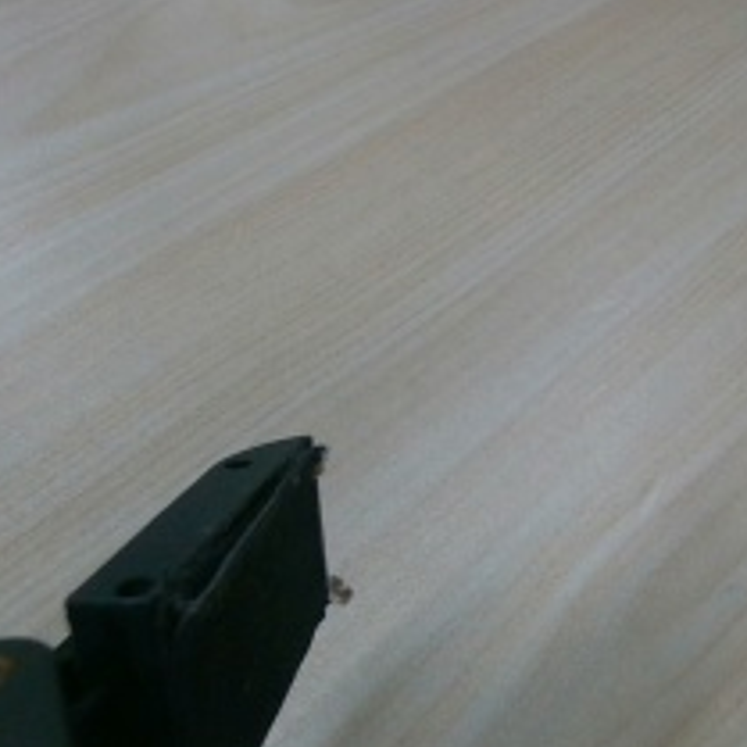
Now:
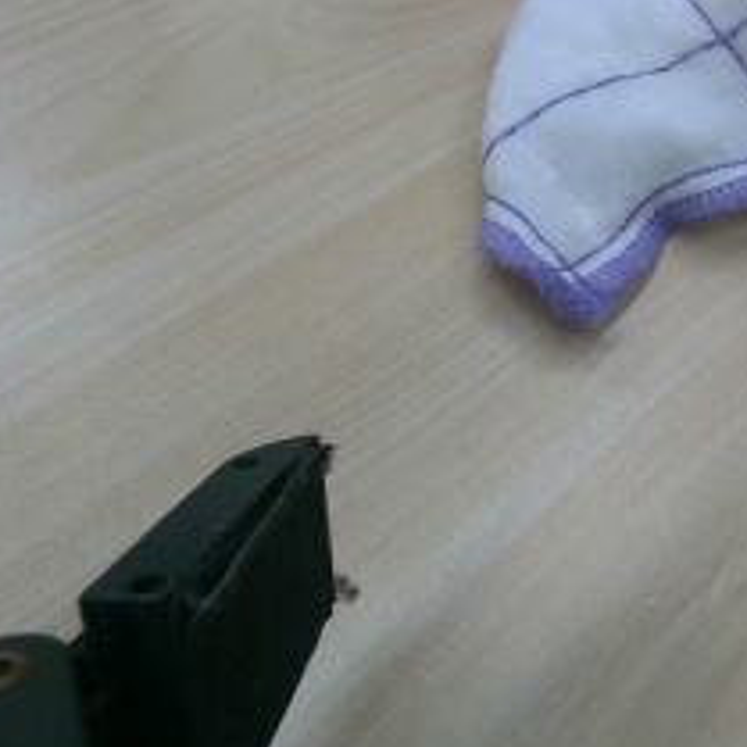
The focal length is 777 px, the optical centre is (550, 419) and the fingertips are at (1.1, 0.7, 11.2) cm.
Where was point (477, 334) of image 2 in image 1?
[427, 277]
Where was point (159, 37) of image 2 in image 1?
[121, 0]
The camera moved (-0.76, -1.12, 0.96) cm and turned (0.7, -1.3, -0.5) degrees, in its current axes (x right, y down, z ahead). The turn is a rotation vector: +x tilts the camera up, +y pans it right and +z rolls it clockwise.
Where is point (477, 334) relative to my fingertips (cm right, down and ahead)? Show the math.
Same point in image 1: (427, 277)
Lens distortion: small
With the camera's turn undone = (427, 277) rotated by (-0.7, 1.3, 0.5) degrees = (446, 286)
Parallax in y = 286 - 334 = -48 px
Pixels from centre = 286 - 419 = -133 px
Depth = (focal length * move down - pixels from centre * move ahead) / parallax = (777 * (-1.12) - (-133) * 0.96) / (-48) = (-870.24 - (-127.68)) / (-48) = -742.56 / (-48) = 15.5 cm
Right of the camera = (x - centre x) * depth / focal length = (477 - 550) * 15.5 / 777 = -1.5 cm
Down from the camera = (y - centre y) * depth / focal length = (334 - 419) * 15.5 / 777 = -1.7 cm
Offset = (right, down, depth) - fingertips = (-1.5, -1.7, 15.5) - (1.1, 0.7, 11.2) = (-2.6, -2.4, 4.3) cm
Between the fingers? no
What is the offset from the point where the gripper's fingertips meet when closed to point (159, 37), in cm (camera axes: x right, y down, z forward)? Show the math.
Same point in image 1: (121, 0)
Lens distortion: small, but there's too little parallax to triangulate reliably
Depth ≈ 20.1 cm
Right of the camera = (x - centre x) * depth / focal length = (159 - 550) * 20.1 / 777 = -10.1 cm
Down from the camera = (y - centre y) * depth / focal length = (37 - 419) * 20.1 / 777 = -9.9 cm
Offset = (right, down, depth) - fingertips = (-10.1, -9.9, 20.1) - (1.1, 0.7, 11.2) = (-11.2, -10.6, 8.9) cm
Between the fingers? no
